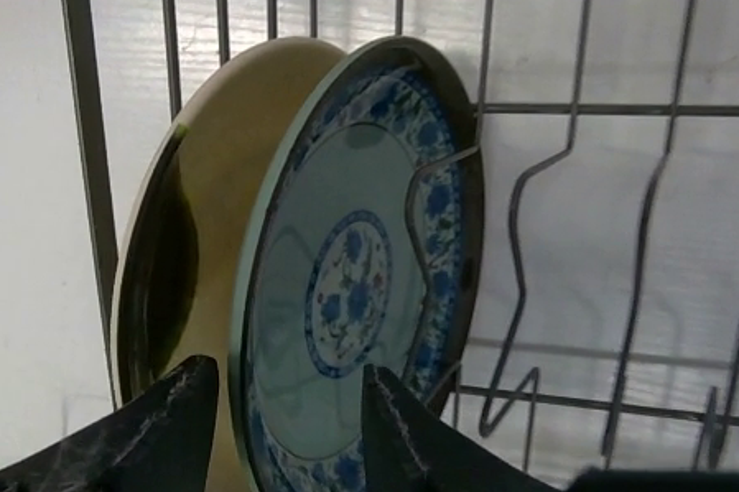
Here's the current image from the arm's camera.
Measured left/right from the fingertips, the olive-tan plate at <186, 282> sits 2.4 cm to the left.
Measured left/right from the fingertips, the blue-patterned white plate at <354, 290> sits 1.9 cm to the right.
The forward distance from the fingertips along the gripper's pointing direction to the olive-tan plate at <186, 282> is 2.2 cm.
